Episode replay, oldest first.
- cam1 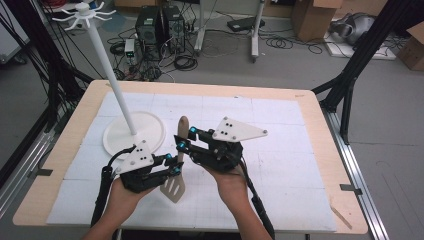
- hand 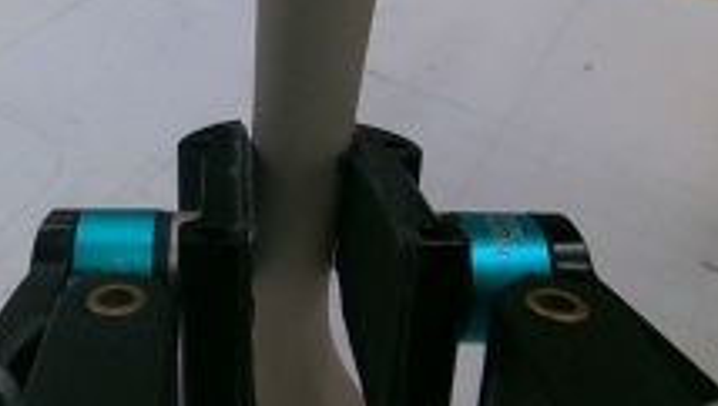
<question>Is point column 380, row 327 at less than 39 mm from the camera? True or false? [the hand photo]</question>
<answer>False</answer>
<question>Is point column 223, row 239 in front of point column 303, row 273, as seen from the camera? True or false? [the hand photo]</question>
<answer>True</answer>
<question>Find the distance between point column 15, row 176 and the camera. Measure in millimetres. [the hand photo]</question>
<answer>Measured from the camera, point column 15, row 176 is 306 mm away.</answer>
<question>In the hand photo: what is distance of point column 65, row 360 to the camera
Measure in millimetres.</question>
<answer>The z-distance from the camera to point column 65, row 360 is 59 mm.</answer>
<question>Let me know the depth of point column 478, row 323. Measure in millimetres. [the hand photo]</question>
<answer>The distance from the camera to point column 478, row 323 is 82 mm.</answer>
